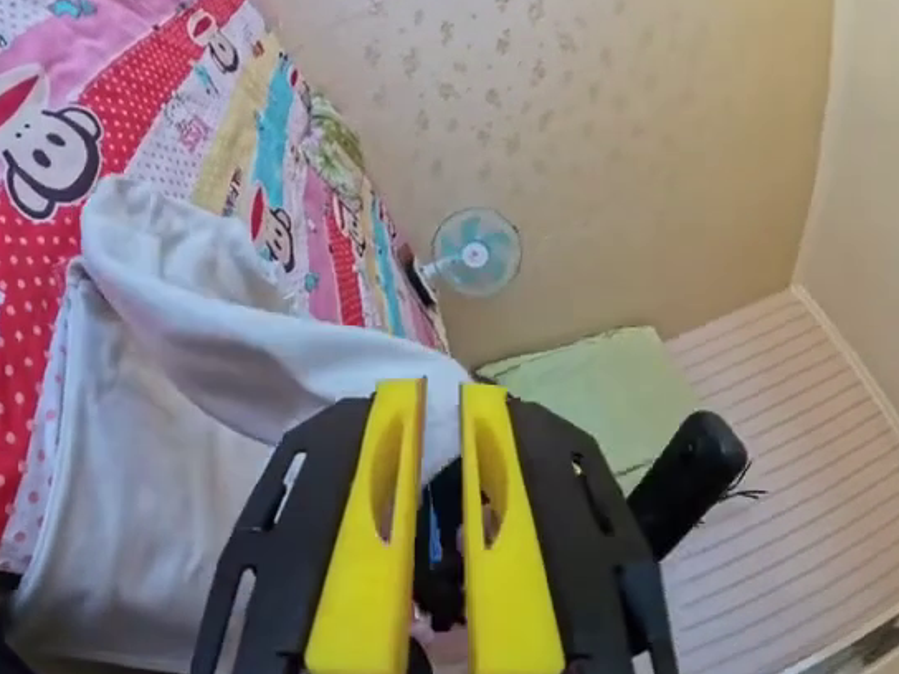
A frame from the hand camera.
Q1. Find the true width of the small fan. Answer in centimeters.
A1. 36 centimeters wide.

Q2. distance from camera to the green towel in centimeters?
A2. Approximately 254 centimeters.

